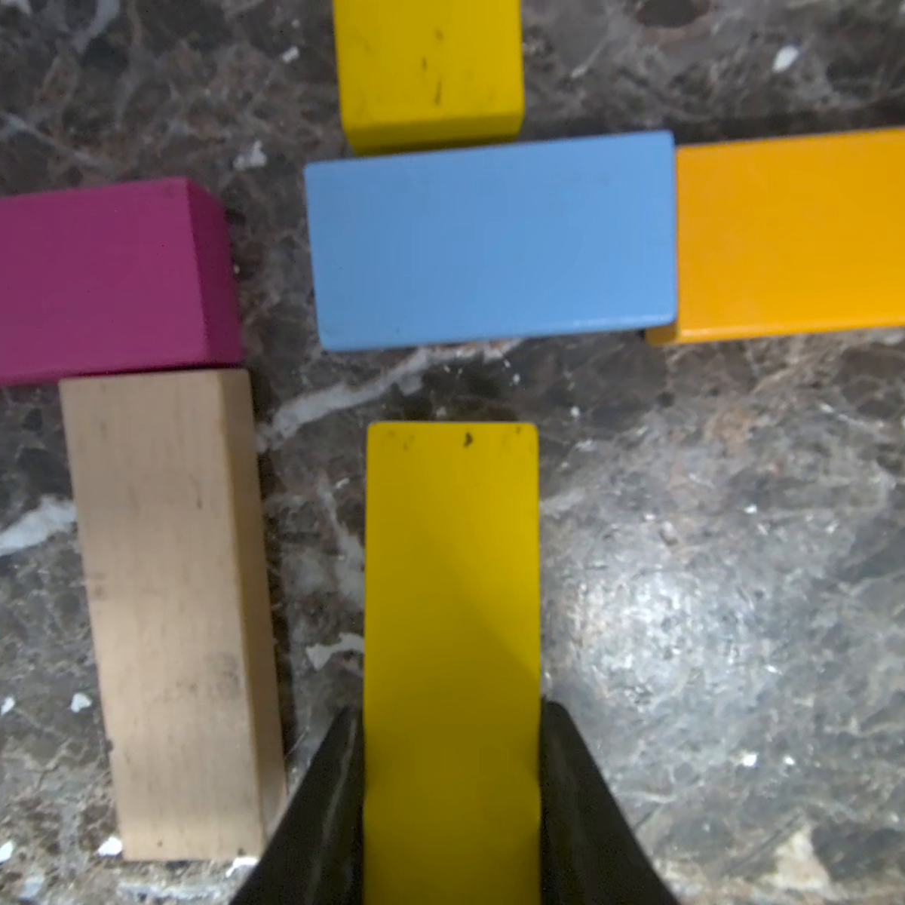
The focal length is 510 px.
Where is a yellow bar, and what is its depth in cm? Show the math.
Location: (430, 58)
Opposite edges: (338, 78), (522, 66)
Size in pixels = √((522 - 338)² + (78 - 66)²) = 184 px
Real size ≈ 2.9 cm
Distance from the camera = focal length · real size / size in pixels = 510 · 2.9 / 184 = 8.0 cm
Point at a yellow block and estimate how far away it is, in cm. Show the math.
Location: (449, 692)
Opposite edges: (365, 664), (539, 664)
Size in pixels = 539 - 365 = 174 px
Real size ≈ 2.9 cm
Distance from the camera = focal length · real size / size in pixels = 510 · 2.9 / 174 = 8.5 cm
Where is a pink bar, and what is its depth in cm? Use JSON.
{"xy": [47, 287], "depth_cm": 8.6}
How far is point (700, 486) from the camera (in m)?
0.10
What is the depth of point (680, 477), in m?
0.10
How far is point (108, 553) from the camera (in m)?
0.09
